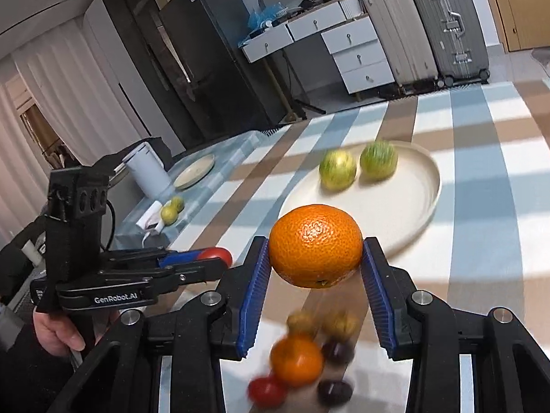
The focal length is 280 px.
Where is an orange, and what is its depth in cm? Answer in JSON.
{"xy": [315, 243], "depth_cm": 11.9}
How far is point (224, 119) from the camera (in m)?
3.05
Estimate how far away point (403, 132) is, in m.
0.49
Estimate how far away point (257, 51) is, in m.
2.33
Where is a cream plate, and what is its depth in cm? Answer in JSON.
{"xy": [200, 167], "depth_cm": 115.3}
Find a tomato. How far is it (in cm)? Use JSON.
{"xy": [268, 392], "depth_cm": 17.9}
